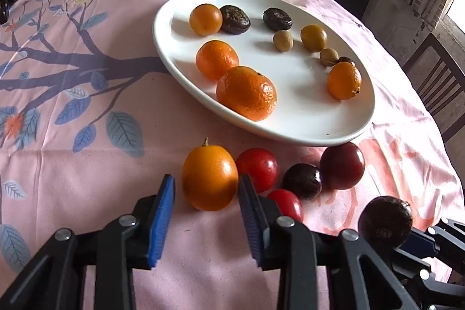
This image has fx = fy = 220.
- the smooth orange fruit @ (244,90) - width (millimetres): 43
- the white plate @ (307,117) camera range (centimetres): 19.1
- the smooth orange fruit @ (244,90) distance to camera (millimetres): 145
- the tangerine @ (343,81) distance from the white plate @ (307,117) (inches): 2.3
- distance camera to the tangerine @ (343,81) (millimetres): 191
